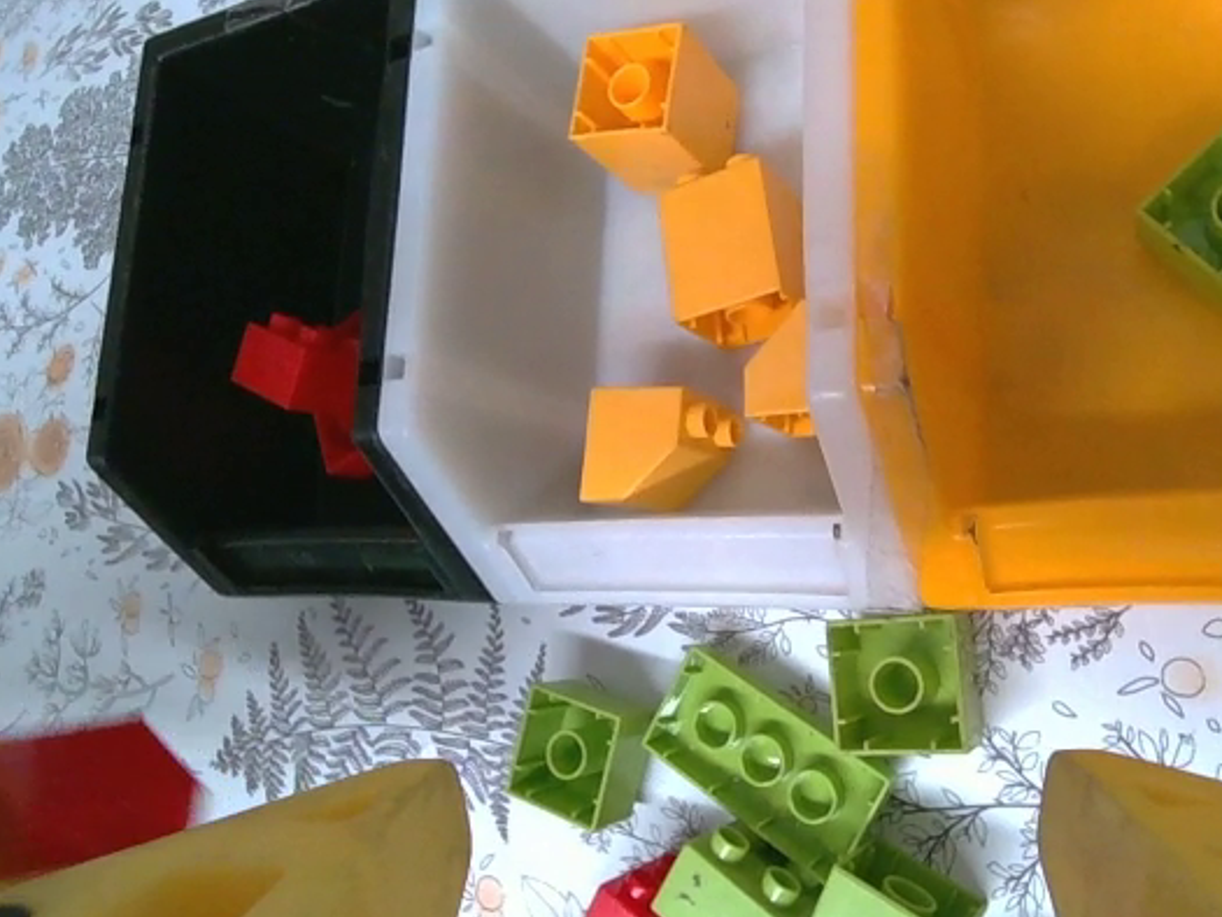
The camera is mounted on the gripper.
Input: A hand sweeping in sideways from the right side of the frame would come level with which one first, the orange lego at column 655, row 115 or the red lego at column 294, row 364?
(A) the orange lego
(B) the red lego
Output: (A)
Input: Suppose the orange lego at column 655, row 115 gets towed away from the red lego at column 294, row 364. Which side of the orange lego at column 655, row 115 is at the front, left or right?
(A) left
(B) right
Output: (B)
